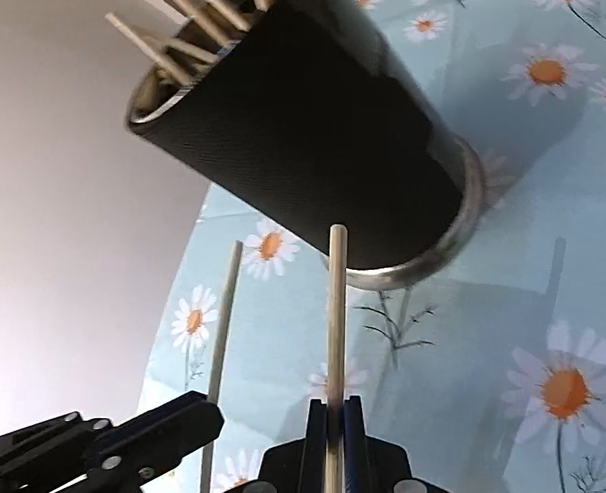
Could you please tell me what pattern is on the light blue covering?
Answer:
It has a pattern of white daisies with orange centres.
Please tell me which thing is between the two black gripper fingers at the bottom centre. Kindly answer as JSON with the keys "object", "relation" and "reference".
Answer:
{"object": "thin wooden stick", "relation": "between", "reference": "black gripper fingers"}
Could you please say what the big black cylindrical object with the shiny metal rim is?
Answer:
A cup-like container
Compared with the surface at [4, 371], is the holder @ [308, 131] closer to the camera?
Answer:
Yes
